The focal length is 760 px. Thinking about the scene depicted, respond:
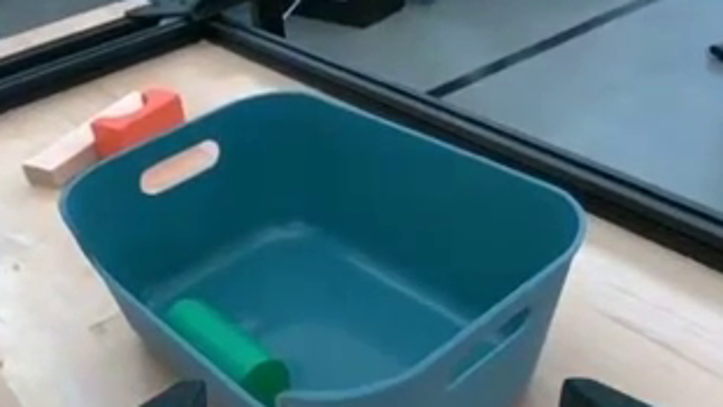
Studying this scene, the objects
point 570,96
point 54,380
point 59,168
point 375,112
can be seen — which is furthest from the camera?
point 570,96

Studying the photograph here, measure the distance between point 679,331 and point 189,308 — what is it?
0.716 ft

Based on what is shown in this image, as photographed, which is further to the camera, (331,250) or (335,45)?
(335,45)

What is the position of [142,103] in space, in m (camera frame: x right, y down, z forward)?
(-0.154, -0.069, 0.524)

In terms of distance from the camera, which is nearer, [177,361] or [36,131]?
[177,361]

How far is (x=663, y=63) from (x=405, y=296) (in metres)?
2.477

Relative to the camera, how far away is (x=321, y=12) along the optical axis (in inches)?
122.24

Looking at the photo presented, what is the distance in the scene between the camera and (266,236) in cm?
41.6

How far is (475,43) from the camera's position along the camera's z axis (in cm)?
283.1

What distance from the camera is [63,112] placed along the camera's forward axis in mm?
587

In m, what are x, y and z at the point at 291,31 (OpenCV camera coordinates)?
(-0.289, -0.683, 3.082)

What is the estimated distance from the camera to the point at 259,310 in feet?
1.211

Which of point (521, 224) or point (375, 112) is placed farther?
point (375, 112)

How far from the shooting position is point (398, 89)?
54.1 cm

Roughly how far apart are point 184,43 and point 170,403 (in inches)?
25.04

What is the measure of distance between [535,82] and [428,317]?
7.489ft

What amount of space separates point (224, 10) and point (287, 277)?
38.4 cm

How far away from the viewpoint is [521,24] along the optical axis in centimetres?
294.7

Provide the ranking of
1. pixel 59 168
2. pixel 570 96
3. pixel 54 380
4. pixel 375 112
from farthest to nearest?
pixel 570 96 → pixel 375 112 → pixel 59 168 → pixel 54 380

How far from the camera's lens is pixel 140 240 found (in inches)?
14.45

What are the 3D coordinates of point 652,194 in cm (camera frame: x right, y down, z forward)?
(14.9, -0.4, 40.0)

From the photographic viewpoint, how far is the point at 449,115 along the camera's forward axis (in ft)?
1.644

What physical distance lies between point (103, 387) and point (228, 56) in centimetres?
39.1
